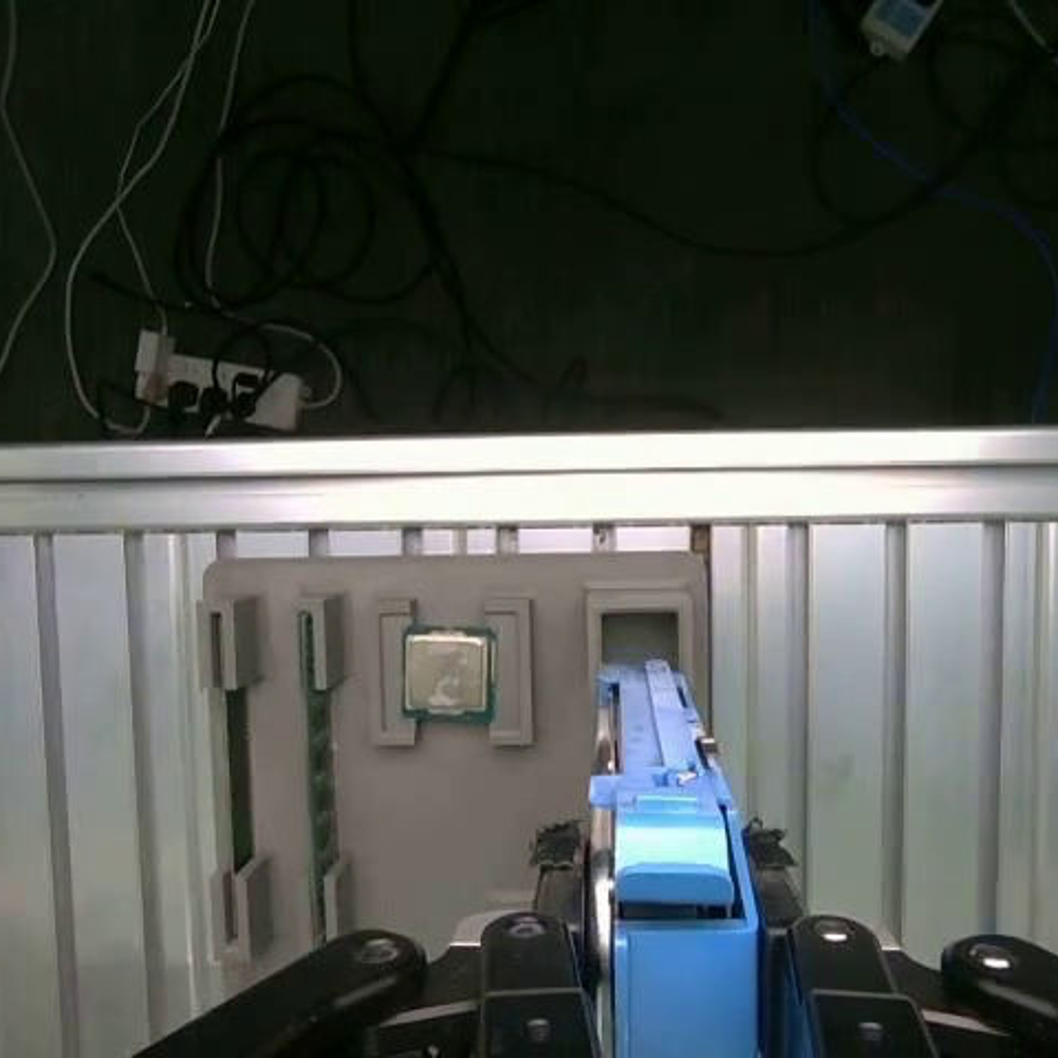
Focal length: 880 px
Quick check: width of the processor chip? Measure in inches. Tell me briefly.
The estimated width of the processor chip is 1.3 inches.
